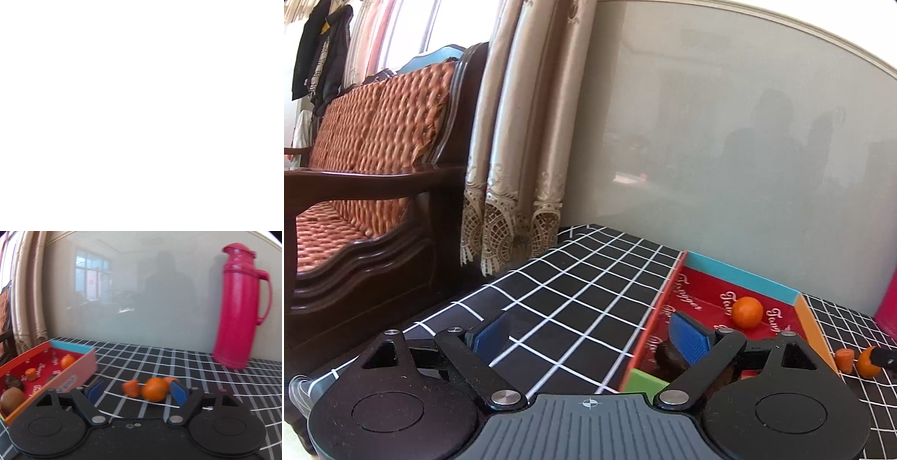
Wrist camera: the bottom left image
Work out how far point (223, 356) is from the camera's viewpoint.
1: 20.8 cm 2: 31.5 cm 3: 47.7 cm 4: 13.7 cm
2

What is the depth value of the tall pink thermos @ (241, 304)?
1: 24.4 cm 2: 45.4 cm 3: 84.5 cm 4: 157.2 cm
1

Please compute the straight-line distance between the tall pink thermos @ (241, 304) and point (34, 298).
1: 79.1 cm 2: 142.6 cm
1

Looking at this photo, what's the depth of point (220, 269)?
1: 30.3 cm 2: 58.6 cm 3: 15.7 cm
1

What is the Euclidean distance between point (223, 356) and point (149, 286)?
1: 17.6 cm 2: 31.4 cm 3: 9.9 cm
2

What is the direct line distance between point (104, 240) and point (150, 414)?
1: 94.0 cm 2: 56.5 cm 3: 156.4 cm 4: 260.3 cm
2

